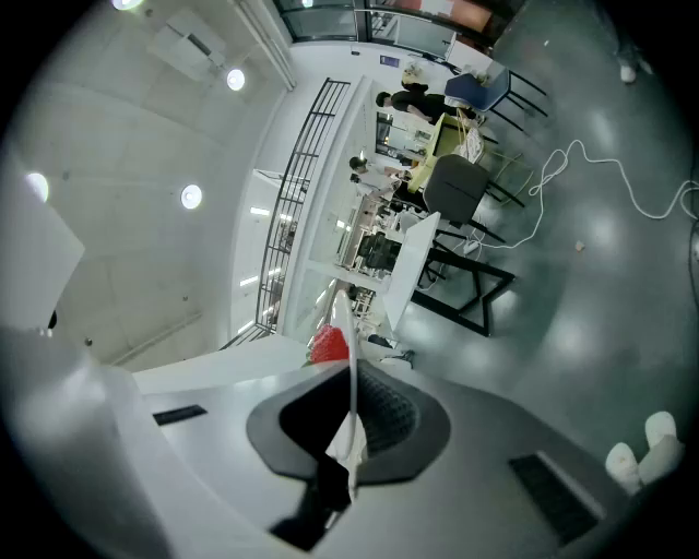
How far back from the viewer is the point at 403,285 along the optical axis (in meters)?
1.018

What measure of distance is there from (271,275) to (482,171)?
507.3 cm

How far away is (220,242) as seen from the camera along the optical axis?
4.000m

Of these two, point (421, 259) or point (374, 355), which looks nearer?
point (421, 259)

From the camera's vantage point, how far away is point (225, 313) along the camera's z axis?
15.458 feet

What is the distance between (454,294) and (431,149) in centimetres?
158.5

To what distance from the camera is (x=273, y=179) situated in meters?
4.852

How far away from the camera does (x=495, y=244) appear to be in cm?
119.3

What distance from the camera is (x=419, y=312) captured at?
2.398m

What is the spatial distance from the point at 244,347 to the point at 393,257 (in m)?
2.472

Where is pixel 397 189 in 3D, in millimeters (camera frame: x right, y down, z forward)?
(672, -1387, 2311)

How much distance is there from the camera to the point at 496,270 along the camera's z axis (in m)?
0.916

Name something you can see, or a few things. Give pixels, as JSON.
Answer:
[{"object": "plate", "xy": [347, 328]}, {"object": "strawberry", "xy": [328, 345]}]

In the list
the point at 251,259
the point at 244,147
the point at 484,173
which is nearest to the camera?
the point at 484,173

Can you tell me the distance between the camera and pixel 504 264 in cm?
103.7

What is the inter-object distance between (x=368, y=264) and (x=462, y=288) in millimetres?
1187

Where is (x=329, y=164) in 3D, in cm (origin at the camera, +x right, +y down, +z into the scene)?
(-57.3, -275.3, 345.2)

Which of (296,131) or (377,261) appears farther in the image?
(296,131)
